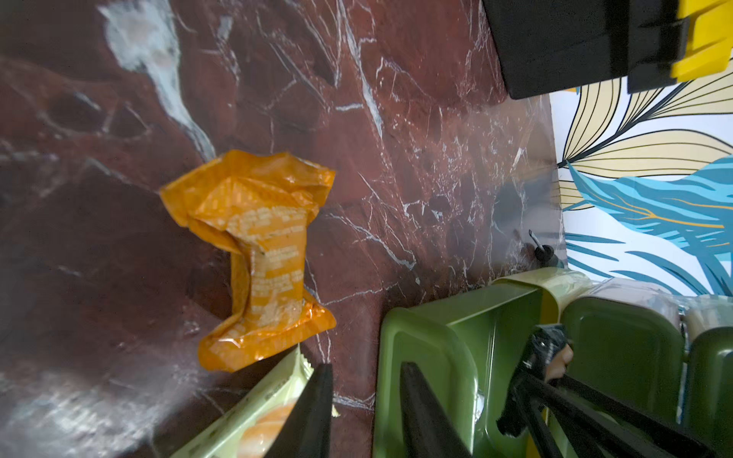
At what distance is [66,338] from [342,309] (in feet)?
0.387

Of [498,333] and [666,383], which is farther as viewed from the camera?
[498,333]

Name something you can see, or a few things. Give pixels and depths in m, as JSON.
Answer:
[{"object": "pale yellow packet", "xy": [257, 417], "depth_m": 0.115}, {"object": "black packet", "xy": [549, 349], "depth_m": 0.170}, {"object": "orange packet", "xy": [257, 258], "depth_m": 0.102}]

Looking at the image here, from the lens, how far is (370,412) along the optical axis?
19.2 cm

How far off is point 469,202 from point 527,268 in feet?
0.739

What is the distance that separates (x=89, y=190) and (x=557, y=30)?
343mm

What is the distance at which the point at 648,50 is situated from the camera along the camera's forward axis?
0.659ft

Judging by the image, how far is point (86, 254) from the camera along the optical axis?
0.089 m

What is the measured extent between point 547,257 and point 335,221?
40.6cm

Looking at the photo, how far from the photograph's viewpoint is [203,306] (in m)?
0.114

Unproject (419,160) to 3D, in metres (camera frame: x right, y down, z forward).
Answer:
(0.043, -0.050, 0.206)

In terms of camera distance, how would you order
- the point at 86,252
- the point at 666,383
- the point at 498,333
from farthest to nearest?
the point at 498,333, the point at 666,383, the point at 86,252

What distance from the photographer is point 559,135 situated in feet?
1.492

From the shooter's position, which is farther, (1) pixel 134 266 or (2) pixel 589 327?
(2) pixel 589 327

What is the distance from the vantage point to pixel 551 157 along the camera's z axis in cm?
44.7

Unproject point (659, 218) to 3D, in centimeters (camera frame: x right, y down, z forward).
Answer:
(52.6, -1.7, 45.8)

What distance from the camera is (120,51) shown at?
0.090m

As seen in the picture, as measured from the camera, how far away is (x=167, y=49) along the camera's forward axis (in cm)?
9.9
